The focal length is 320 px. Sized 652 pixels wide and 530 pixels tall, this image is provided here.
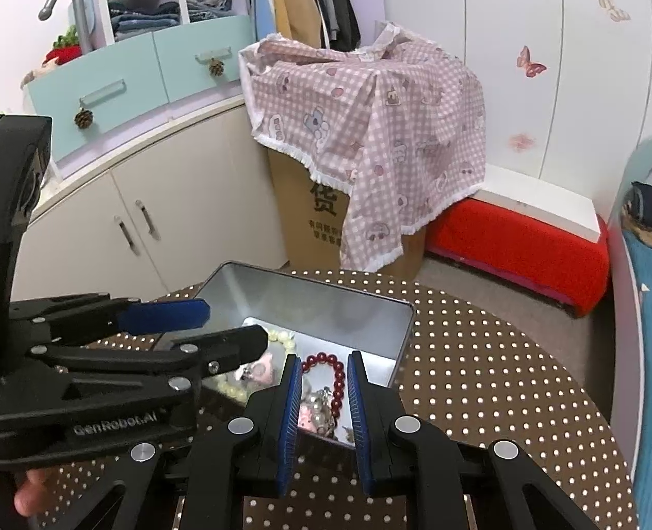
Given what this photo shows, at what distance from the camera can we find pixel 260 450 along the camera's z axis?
0.066m

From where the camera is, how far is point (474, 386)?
8.00 inches

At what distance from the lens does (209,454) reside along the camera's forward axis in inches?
2.32

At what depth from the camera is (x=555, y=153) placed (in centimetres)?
102.9

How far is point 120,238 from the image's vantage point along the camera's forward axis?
0.695 metres

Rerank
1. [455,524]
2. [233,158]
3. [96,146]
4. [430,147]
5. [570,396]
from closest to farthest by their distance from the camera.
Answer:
1. [455,524]
2. [570,396]
3. [96,146]
4. [430,147]
5. [233,158]

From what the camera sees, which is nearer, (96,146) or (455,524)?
(455,524)

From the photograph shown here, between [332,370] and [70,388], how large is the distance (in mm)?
183

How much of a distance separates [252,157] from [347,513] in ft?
3.294

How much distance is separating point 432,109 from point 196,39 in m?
0.736

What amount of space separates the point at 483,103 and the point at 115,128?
125.0 centimetres

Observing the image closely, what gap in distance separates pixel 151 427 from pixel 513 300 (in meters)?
1.347

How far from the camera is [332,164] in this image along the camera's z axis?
77.0 cm

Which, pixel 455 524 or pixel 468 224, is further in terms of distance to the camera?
pixel 468 224

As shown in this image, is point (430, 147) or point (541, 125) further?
point (541, 125)

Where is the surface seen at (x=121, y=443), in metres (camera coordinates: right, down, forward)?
(-0.059, 0.050, 0.067)

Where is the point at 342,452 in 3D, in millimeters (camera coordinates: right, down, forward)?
(8, 87, 130)

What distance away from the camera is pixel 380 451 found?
66mm

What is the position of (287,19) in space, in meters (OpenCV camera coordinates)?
(-0.126, -0.849, 0.855)

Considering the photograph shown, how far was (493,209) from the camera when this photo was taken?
1038 mm

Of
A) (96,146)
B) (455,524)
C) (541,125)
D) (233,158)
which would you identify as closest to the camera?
(455,524)

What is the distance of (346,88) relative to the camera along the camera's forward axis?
67.0 cm

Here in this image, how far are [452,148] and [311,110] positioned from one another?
48.5 cm
